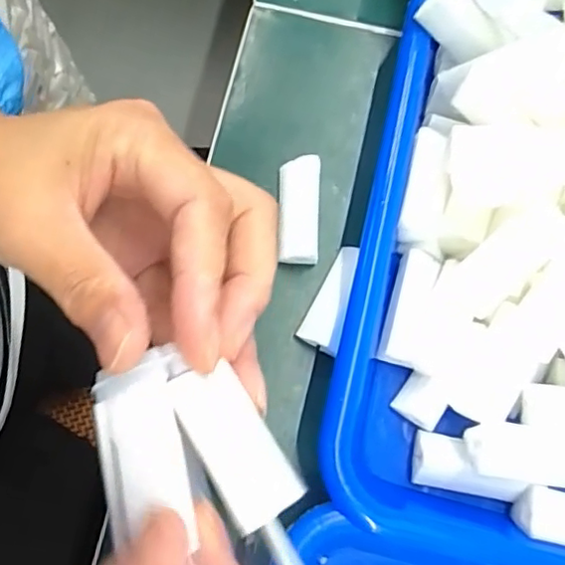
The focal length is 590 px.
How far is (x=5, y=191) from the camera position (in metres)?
0.17

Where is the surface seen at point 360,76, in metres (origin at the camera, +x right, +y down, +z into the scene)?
(0.035, -0.099, 0.288)

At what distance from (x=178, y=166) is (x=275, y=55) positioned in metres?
0.14

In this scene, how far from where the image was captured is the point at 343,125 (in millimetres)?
283

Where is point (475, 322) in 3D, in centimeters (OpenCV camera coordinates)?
(7.4, 1.6, 24.5)

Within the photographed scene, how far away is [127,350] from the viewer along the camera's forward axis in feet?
0.52

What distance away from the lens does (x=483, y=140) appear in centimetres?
23.7

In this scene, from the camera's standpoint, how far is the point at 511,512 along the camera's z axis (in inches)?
9.32

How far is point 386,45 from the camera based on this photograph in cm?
29.8

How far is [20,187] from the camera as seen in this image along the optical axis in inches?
6.90

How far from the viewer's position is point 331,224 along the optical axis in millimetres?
272

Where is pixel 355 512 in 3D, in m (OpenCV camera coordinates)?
(0.024, 0.082, 0.215)

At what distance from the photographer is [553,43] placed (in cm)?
24.2

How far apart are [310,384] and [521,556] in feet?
0.31

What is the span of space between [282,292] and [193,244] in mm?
107

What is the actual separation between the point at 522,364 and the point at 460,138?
0.295ft
